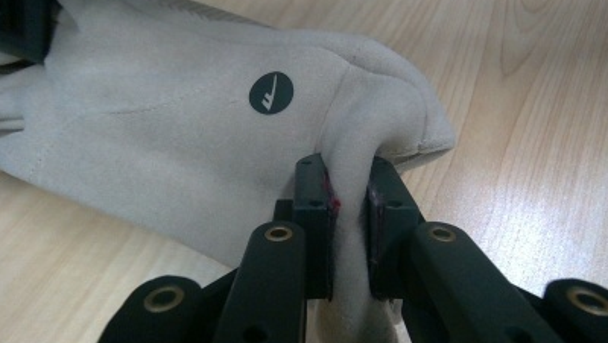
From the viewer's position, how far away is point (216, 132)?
0.142m

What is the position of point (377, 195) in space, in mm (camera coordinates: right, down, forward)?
(18, 6, 80)

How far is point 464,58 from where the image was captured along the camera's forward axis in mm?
167

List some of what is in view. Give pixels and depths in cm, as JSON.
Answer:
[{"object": "soft cloth", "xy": [178, 132], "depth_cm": 14.5}, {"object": "small dark round logo", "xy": [269, 94], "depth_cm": 14.7}]

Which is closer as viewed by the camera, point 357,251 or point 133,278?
point 357,251

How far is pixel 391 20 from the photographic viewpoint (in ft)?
0.606

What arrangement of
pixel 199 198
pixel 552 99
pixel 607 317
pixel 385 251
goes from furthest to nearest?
pixel 552 99 > pixel 199 198 > pixel 385 251 > pixel 607 317

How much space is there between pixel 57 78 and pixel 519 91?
0.744 ft

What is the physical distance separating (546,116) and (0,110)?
10.08 inches

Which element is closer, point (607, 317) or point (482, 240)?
point (607, 317)

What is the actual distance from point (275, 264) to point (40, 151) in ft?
0.453

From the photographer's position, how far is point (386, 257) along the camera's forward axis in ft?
0.253

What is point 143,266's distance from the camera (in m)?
0.149

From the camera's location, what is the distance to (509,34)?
16.9cm

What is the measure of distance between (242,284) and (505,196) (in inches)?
4.89

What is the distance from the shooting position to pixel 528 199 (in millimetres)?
134

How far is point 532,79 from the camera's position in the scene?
15.6cm

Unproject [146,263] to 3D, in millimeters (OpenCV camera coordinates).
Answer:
(-71, 41, 149)
